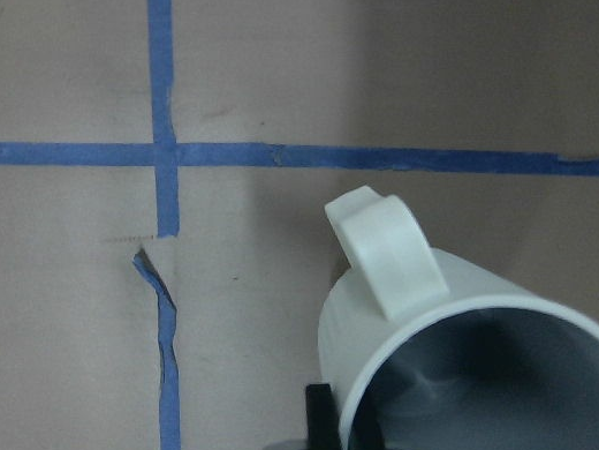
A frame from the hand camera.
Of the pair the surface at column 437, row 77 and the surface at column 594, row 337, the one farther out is the surface at column 437, row 77.
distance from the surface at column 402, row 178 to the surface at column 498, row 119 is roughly 1.9 inches
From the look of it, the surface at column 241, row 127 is 9.2 inches from the camera.
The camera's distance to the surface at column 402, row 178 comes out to 9.6 inches.
